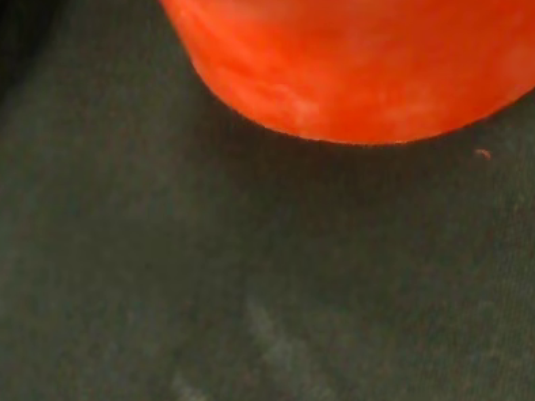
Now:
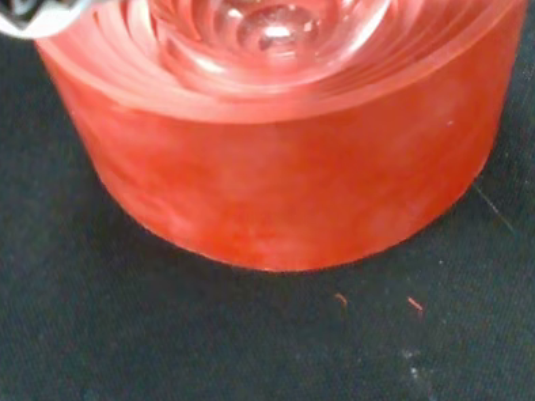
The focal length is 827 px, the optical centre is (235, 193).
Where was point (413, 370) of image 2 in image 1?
out of view
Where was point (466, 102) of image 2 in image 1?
out of view
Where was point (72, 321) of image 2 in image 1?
[215, 224]
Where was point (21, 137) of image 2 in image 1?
[126, 68]
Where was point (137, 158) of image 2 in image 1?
[256, 39]
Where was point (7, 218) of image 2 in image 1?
[130, 143]
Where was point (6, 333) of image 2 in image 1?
[153, 247]
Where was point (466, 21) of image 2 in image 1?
out of view
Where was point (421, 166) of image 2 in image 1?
out of view
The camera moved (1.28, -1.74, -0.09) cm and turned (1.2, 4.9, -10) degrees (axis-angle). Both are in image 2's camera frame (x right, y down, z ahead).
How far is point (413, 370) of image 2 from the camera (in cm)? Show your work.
Same point in image 1: out of view, so can't triangulate
Depth ≈ 14.8 cm
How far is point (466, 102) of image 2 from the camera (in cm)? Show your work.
Same point in image 1: out of view, so can't triangulate
Depth ≈ 13.9 cm
